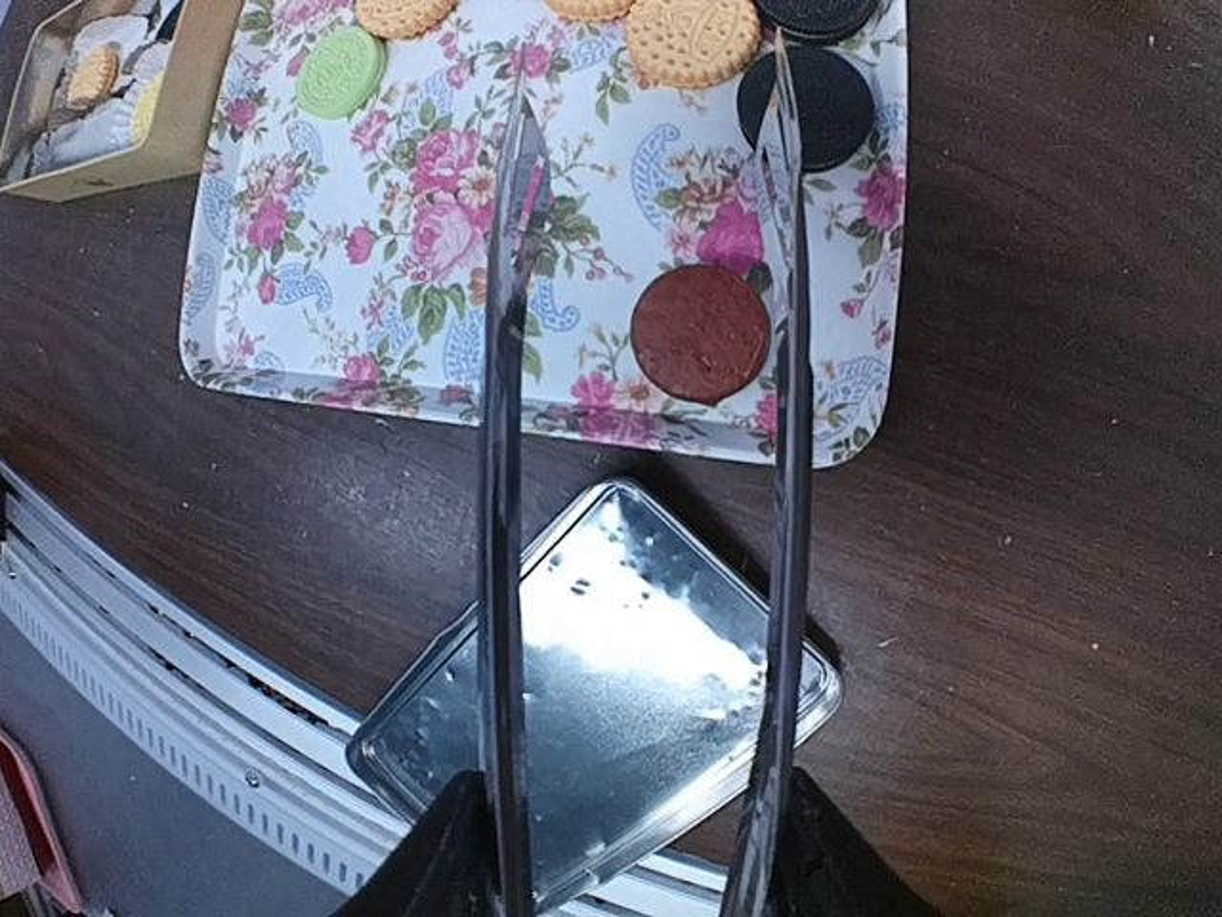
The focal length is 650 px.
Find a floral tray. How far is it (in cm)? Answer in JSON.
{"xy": [337, 285], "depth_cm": 24.3}
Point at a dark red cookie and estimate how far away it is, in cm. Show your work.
Pixel: (701, 325)
Edges: (651, 284), (750, 382)
Span in the image = sqrt((750 - 651)**2 + (382 - 284)**2) = 139 px
Real span ~ 4.4 cm
Depth = focal length * real span / span in the image = 650 * 4.4 / 139 = 20.6 cm
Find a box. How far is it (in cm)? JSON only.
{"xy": [172, 151], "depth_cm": 22.7}
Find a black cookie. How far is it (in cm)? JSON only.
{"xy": [833, 94], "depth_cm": 18.5}
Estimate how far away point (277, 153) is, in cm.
24.5
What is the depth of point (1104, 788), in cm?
19.7
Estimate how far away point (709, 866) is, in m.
0.238
